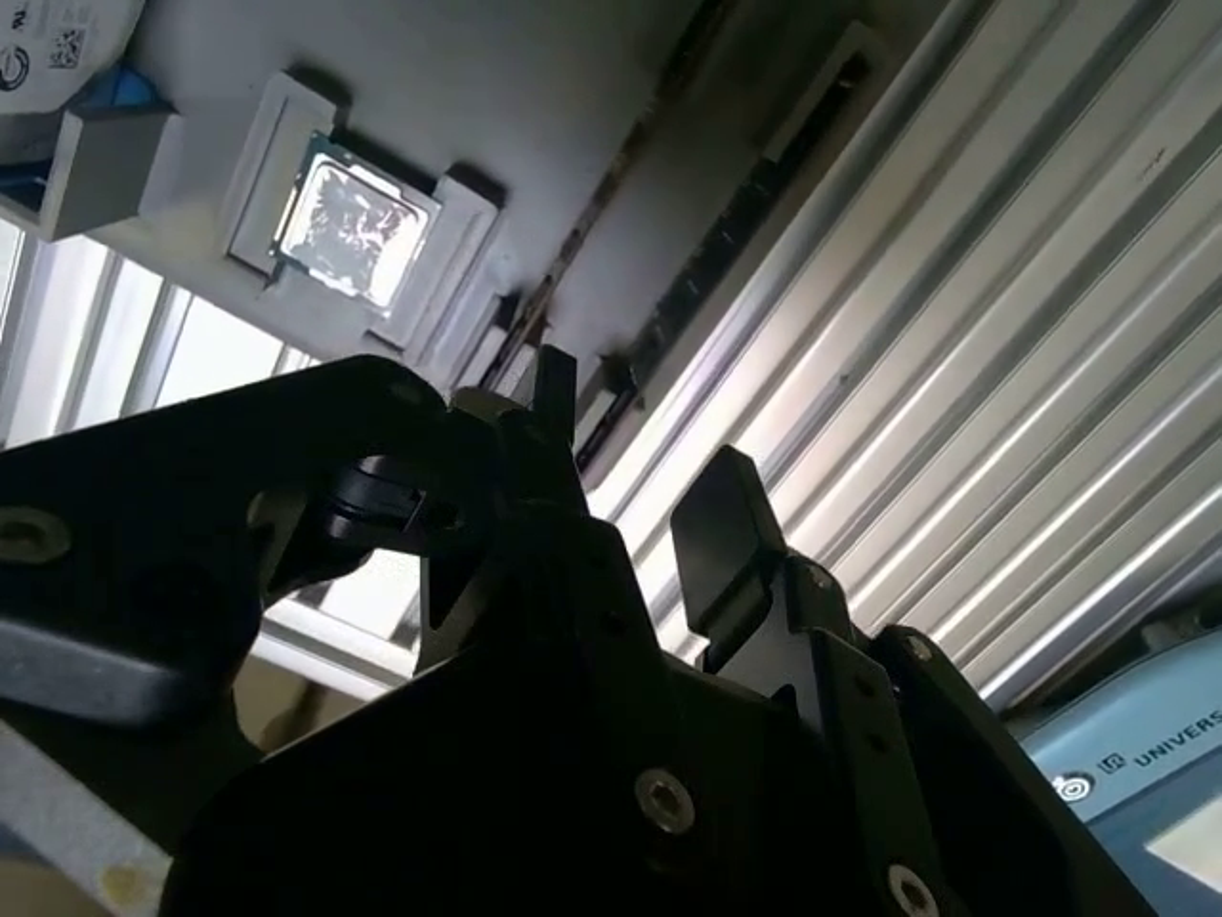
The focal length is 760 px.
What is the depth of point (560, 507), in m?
0.099
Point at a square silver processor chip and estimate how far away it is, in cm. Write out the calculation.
Pixel: (354, 228)
Opposite edges: (295, 198), (415, 260)
Size in the image = sqrt((415 - 295)**2 + (260 - 198)**2) = 135 px
Real size ~ 3.5 cm
Distance from the camera = focal length * real size / size in the image = 760 * 3.5 / 135 = 19.7 cm
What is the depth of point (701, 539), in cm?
14.1
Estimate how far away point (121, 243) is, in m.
0.217
